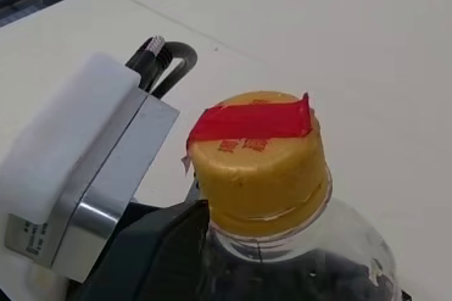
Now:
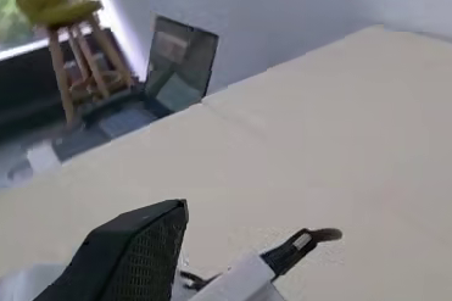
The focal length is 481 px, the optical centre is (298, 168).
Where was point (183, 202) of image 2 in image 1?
on the gripper
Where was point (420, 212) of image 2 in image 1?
[347, 88]
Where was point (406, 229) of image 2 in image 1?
[330, 107]
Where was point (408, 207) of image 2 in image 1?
[334, 84]
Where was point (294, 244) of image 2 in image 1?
moved
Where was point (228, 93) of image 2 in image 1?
out of view
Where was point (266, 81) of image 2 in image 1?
out of view
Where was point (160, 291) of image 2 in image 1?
on the gripper
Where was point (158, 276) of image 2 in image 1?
on the gripper
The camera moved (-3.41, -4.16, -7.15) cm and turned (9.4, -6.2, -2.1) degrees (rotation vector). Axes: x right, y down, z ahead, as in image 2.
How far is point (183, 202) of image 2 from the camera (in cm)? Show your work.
Match in image 1: it moves with the camera, so can't triangulate
Depth ≈ 10.2 cm
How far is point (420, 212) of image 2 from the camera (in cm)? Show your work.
Match in image 1: (347, 88)
Lens distortion: small
Without the rotation = (347, 88) rotated by (-9.4, 6.2, 2.1) degrees = (401, 170)
Disparity in y = 170 - 212 = -42 px
Pixels from centre = 170 - 168 = 2 px
Depth = (focal length · move down - pixels from centre · move ahead) / disparity = (481 · (-4.16) - 2 · (-7.15)) / (-42) = (-2000.96 - (-14.3)) / (-42) = -1986.66 / (-42) = 47.3 cm
